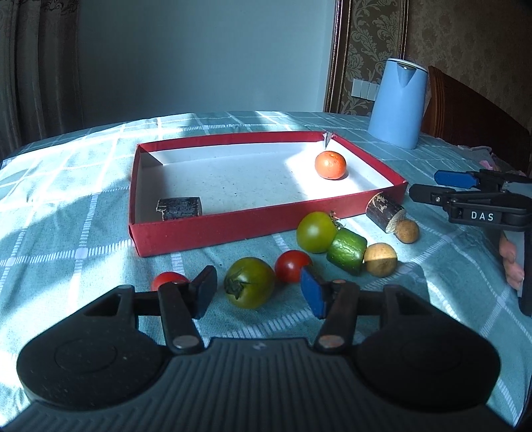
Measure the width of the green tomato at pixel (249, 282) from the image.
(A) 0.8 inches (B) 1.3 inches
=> B
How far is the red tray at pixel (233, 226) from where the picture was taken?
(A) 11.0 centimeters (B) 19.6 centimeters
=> B
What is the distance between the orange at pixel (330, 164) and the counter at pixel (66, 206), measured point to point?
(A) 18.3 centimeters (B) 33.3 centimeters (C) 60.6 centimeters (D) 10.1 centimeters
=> B
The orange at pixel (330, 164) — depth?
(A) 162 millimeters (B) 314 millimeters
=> B
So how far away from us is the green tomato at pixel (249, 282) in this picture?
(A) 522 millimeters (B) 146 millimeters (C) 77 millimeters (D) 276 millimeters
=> B
